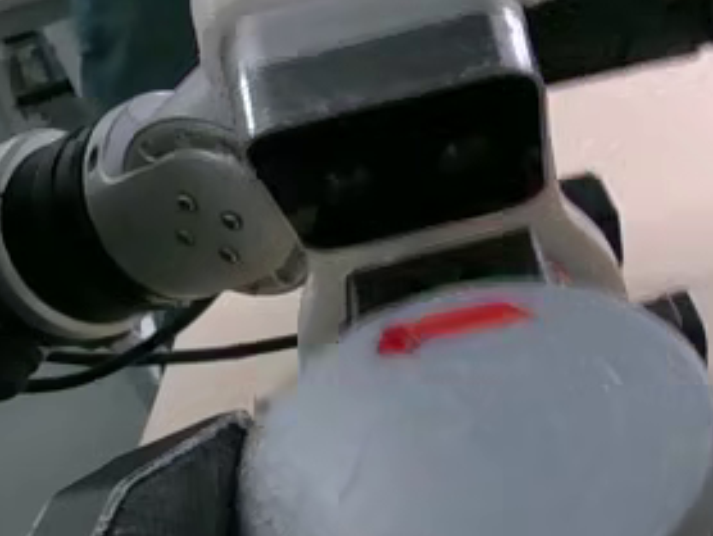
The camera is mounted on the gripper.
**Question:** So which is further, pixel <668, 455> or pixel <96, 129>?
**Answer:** Pixel <96, 129>.

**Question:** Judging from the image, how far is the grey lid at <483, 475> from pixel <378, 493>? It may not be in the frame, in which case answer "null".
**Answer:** 1 centimeter.

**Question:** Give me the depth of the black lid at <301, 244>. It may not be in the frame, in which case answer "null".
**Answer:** null

